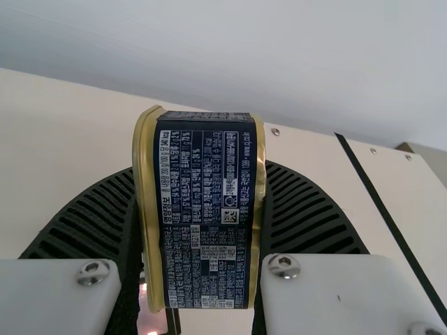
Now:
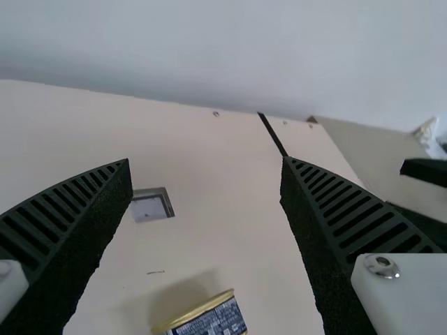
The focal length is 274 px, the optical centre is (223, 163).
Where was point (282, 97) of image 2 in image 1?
[372, 113]
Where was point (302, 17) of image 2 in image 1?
out of view
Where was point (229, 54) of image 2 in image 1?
[306, 38]
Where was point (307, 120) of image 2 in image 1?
[398, 147]
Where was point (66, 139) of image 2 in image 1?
out of view
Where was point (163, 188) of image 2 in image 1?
hidden
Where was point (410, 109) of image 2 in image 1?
out of view
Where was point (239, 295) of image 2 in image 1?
out of view
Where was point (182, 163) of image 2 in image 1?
hidden
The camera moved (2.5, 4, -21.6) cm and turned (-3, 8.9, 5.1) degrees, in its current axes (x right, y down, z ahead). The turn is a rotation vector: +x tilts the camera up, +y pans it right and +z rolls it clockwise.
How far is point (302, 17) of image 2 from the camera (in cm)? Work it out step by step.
Same point in image 1: out of view, so can't triangulate
Depth by eye ≈ 56.1 cm
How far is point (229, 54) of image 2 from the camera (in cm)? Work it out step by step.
Same point in image 1: (306, 38)
Lens distortion: small
With the camera's turn undone = (306, 38) rotated by (3, -8.9, -5.1) degrees = (251, 19)
Shift in y = 19 - 54 = -35 px
Pixels from centre = 19 - 163 = -144 px
Depth = (focal length × move down - pixels from centre × move ahead) / shift = (274 × 4 - (-144) × (-21.6)) / (-35) = (1096 - 3110.4) / (-35) = -2014.4 / (-35) = 57.6 cm
